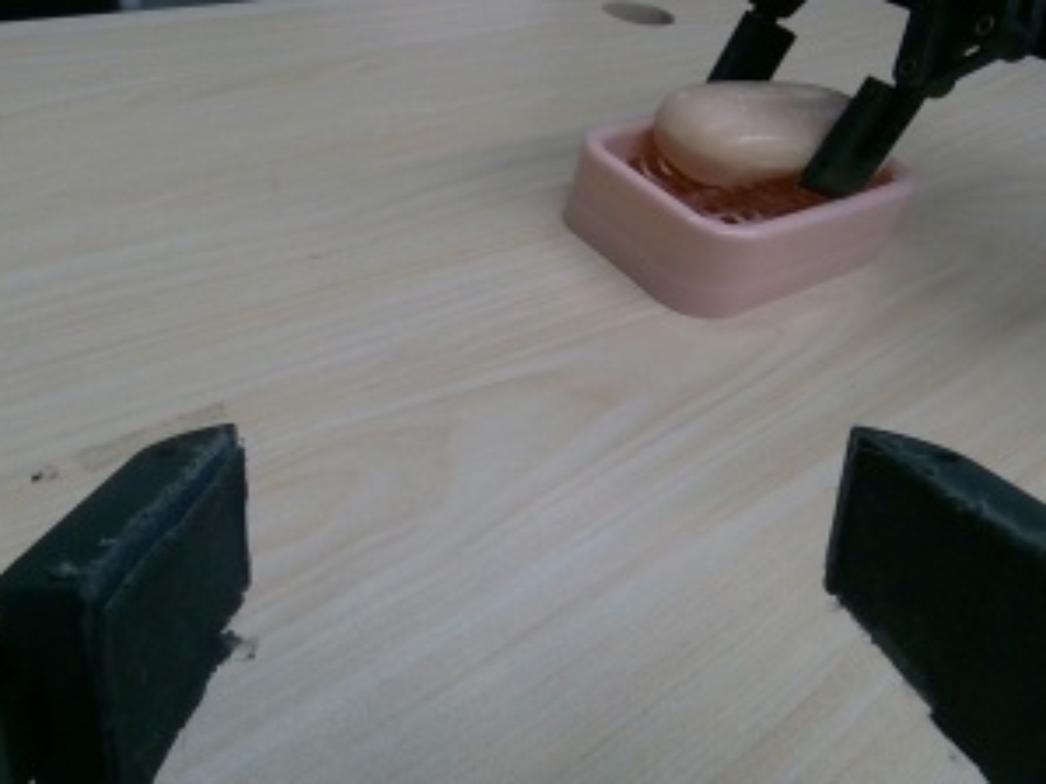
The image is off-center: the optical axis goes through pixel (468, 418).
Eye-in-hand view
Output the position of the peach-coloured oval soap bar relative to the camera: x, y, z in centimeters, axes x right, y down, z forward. (9.6, -10.3, 27.0)
